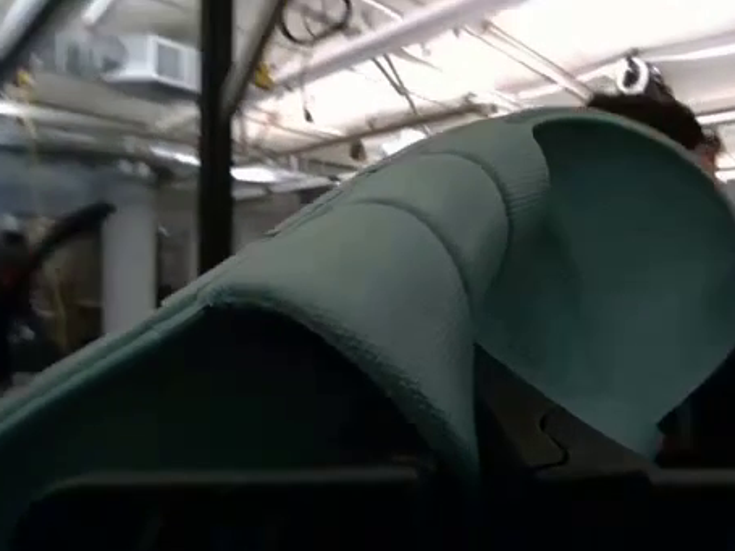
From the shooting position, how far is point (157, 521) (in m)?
0.04

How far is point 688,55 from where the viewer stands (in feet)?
10.87

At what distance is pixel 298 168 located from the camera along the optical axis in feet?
14.25

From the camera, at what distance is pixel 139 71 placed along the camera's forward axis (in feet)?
11.45

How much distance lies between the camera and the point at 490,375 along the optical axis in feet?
0.28

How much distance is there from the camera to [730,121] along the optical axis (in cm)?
350.8

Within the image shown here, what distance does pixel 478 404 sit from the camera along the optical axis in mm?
75

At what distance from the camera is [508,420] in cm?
6.9
